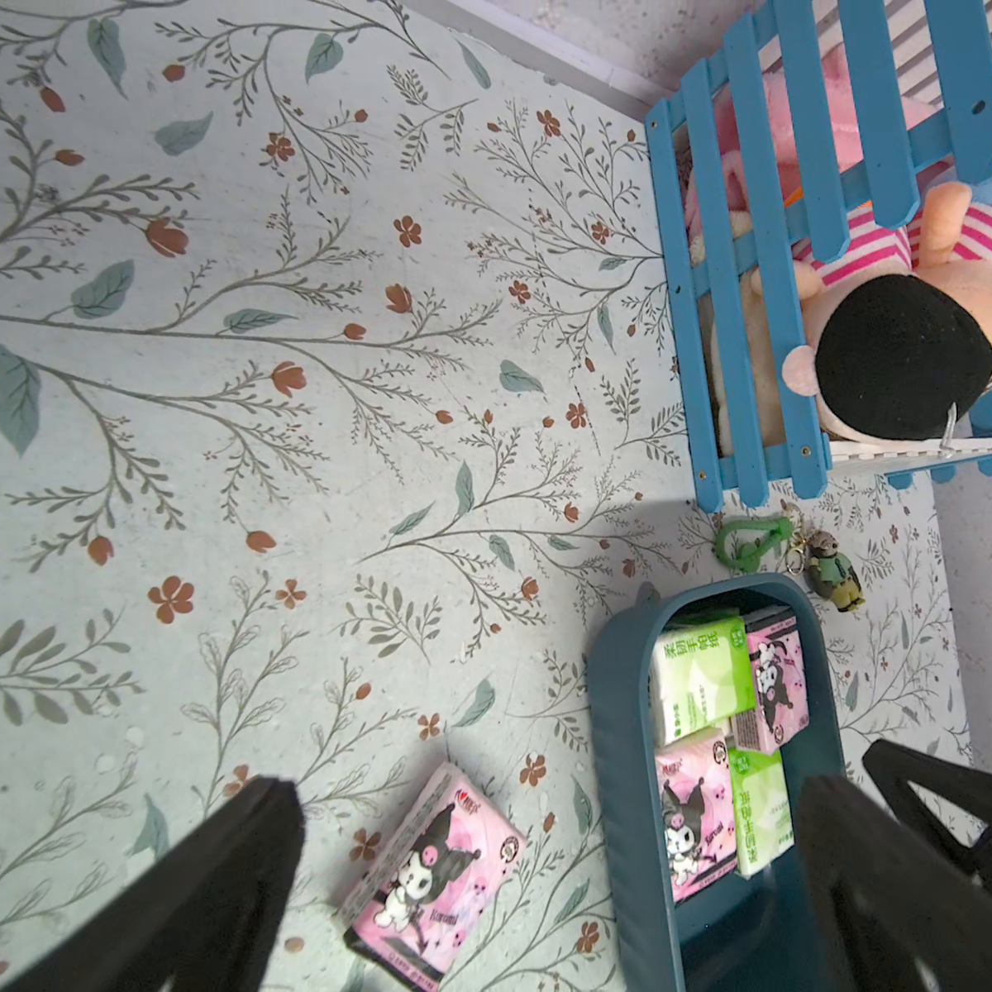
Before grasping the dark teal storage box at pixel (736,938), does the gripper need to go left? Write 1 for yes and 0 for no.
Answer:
0
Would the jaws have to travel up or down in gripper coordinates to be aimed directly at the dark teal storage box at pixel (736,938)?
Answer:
down
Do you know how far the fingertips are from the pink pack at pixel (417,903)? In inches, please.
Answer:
about 8.0 inches
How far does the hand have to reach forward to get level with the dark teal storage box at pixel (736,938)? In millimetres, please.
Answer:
about 141 millimetres
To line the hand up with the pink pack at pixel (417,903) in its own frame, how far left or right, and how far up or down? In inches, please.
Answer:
2.5 inches to the left; 6.9 inches down
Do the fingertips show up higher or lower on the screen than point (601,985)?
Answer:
higher
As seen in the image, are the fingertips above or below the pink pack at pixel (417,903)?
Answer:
above
